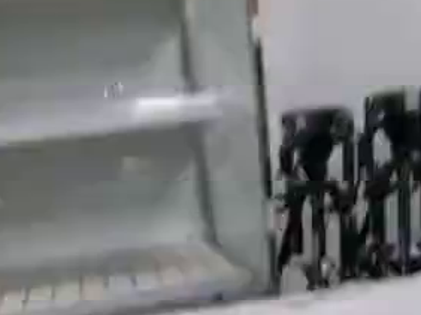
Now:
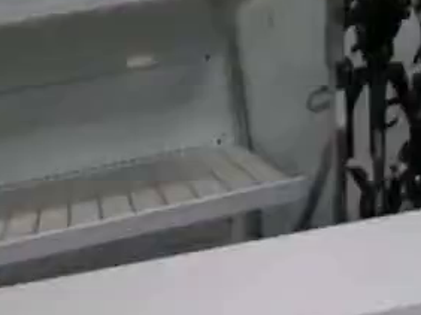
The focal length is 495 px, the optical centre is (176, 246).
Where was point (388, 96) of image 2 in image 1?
[325, 205]
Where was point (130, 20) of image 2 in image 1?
[117, 137]
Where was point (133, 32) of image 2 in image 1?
[119, 147]
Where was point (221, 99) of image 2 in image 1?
[191, 202]
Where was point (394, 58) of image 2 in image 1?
[329, 176]
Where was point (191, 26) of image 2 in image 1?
[167, 143]
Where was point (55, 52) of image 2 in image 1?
[54, 161]
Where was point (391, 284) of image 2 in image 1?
out of view
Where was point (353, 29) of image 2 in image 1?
[296, 151]
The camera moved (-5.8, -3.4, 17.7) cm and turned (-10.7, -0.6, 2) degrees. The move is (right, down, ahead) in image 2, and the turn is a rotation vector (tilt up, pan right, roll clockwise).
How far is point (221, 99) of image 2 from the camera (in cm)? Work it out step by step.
Same point in image 1: (191, 202)
Lens distortion: small
Without the rotation = (191, 202) rotated by (10.7, 0.6, -2) degrees = (194, 105)
Shift in x = 194 - 221 = -27 px
Pixels from centre = 194 - 176 = 18 px
Depth = (focal length * move right - pixels from centre * move ahead) / shift = (495 * (-5.8) - 18 * 17.7) / (-27) = (-2871 - 318.6) / (-27) = -3189.6 / (-27) = 118.1 cm
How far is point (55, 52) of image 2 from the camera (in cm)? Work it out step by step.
Same point in image 1: (54, 161)
Lens distortion: small
Without the rotation = (54, 161) rotated by (10.7, 0.6, -2) degrees = (49, 66)
Shift in y = 66 - 52 = 14 px
Pixels from centre = 66 - 246 = -180 px
Depth = (focal length * move down - pixels from centre * move ahead) / shift = (495 * (-3.4) - (-180) * 17.7) / 14 = (-1683 - (-3186)) / 14 = 1503 / 14 = 107.4 cm
